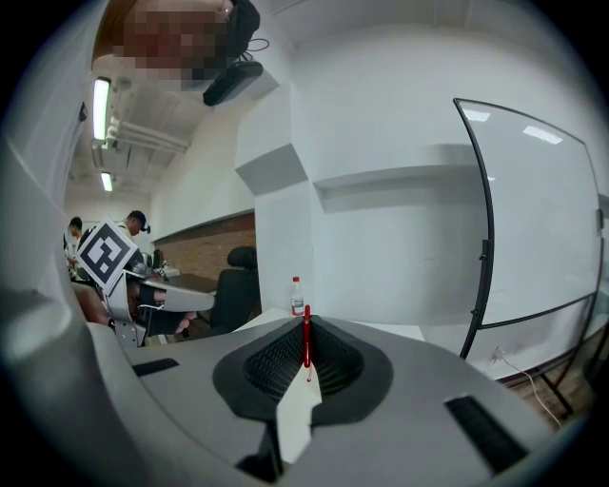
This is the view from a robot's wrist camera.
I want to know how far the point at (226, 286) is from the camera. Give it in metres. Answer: That's 1.084 m.
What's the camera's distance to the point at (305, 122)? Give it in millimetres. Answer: It's roughly 677 mm from the lens.
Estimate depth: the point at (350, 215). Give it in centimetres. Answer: Roughly 77.1 cm from the viewpoint.
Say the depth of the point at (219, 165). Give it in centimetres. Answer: It's roughly 121.5 cm from the lens.
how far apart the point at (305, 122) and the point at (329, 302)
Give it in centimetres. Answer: It comes to 108.3 cm.
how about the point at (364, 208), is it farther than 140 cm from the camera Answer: no
